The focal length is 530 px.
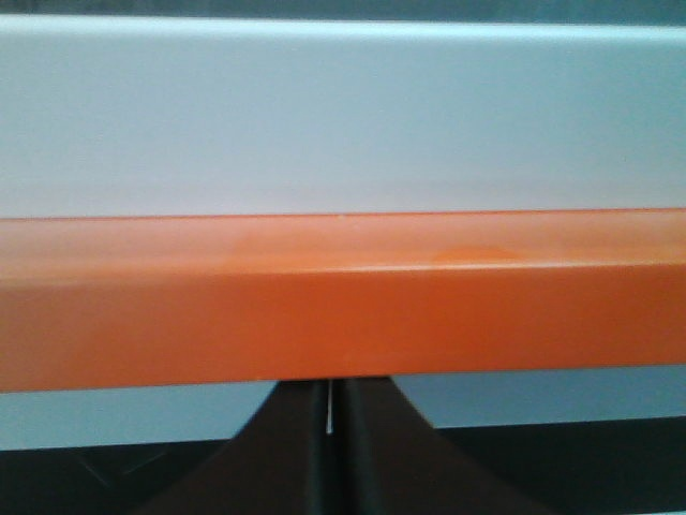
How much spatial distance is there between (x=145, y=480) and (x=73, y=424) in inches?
2.14

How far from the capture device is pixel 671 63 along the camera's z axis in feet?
0.343

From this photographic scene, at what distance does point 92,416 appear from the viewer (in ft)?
0.528

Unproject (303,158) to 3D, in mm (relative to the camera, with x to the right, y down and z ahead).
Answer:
(-5, -15, 107)

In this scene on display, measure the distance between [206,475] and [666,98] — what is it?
10.9 cm

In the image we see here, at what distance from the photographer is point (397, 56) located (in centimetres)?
9.8

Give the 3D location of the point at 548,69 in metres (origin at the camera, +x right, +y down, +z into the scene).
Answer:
(0.041, -0.031, 0.102)

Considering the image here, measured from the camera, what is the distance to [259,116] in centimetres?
10.2

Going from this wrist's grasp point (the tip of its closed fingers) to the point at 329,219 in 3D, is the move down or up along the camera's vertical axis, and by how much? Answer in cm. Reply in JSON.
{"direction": "up", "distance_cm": 3.3}

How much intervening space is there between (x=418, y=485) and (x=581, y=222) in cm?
7.0

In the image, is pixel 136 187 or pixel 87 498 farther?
pixel 87 498

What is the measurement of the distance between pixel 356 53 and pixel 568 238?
53 millimetres

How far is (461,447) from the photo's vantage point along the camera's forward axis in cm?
20.7

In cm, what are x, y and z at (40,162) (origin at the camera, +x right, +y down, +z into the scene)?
(-5.7, -1.4, 10.4)

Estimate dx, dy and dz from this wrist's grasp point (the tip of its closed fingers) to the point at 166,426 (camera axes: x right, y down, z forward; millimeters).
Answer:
(-52, 30, 46)

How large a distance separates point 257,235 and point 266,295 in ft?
0.056

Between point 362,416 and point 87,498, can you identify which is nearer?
point 362,416

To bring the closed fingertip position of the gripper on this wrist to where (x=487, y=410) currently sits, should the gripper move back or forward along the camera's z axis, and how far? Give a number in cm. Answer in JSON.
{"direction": "forward", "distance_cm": 5.8}

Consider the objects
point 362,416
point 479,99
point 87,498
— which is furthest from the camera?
point 87,498

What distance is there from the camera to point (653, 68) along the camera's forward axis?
0.343 feet

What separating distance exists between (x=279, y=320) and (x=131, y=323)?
0.080ft

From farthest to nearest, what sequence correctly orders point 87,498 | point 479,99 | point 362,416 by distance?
1. point 87,498
2. point 479,99
3. point 362,416

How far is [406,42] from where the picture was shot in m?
0.097

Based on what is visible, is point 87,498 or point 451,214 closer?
point 451,214

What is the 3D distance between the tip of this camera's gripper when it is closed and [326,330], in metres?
0.032

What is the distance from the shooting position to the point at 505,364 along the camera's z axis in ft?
0.316

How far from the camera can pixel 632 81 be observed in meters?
0.105
